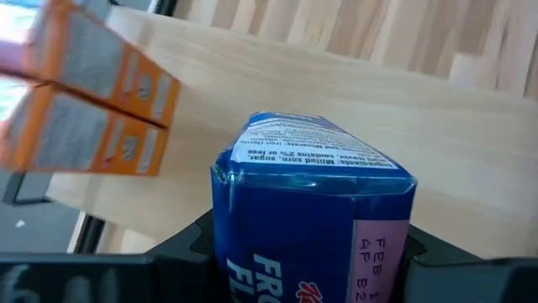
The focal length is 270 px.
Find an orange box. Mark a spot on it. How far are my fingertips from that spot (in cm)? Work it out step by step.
Where the fingertips would meet: at (295, 201), depth: about 11.0 cm
Orange box: at (65, 135), depth: about 13.7 cm
Ahead = object depth - fingertip depth = 13.7 - 11.0 = 2.7 cm
Right of the fingertips: about -11.5 cm
Down from the fingertips: about -2.9 cm
Total distance = sqrt(ahead^2 + right^2 + down^2) = sqrt(2.7^2 + (-11.5)^2 + (-2.9)^2) = 12.2 cm
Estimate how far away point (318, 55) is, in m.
0.237
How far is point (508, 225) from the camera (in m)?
0.201
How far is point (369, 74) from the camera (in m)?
0.228
